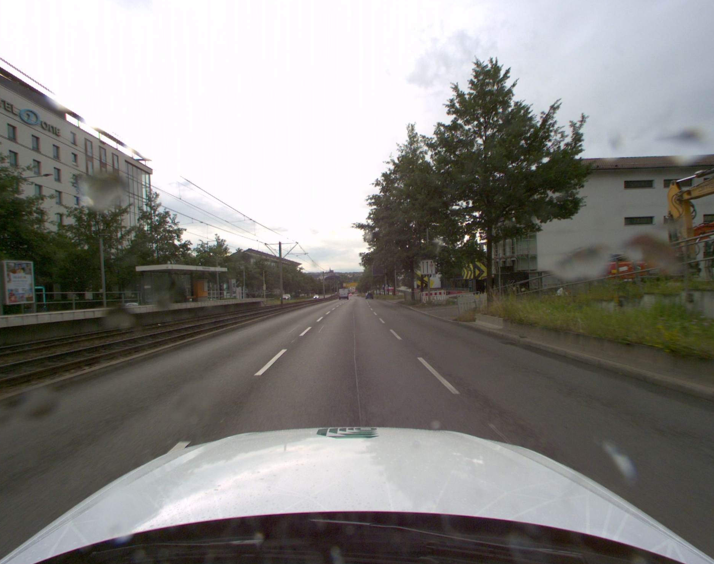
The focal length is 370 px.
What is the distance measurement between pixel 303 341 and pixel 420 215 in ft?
28.8

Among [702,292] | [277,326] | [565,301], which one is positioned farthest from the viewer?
[277,326]

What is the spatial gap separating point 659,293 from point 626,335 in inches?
91.9

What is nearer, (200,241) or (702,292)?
(702,292)

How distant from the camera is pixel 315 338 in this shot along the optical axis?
1159 centimetres

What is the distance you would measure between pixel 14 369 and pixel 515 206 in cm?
1753

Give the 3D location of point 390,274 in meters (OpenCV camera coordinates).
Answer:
(5.75, -1.27, 65.35)

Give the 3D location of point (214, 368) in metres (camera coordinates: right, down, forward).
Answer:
(-2.83, 1.71, 7.15)

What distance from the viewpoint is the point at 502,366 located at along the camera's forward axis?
725 cm

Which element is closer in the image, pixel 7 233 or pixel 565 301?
pixel 565 301

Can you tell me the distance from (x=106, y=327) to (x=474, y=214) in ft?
63.5

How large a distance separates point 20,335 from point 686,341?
20014 millimetres

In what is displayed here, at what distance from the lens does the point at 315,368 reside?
7.06 m

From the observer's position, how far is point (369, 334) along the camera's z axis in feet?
40.8

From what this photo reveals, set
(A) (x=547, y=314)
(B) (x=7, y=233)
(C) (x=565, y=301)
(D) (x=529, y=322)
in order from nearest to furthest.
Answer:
(A) (x=547, y=314)
(D) (x=529, y=322)
(C) (x=565, y=301)
(B) (x=7, y=233)

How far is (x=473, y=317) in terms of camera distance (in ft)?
53.4

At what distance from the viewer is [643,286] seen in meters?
10.0

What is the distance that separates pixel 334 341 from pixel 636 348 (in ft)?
22.8

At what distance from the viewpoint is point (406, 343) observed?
1035 cm

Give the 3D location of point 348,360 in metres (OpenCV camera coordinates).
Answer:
(-0.21, 1.66, 7.86)

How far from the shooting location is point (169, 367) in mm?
7235

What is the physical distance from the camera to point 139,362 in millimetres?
7808

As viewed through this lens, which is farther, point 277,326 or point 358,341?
point 277,326
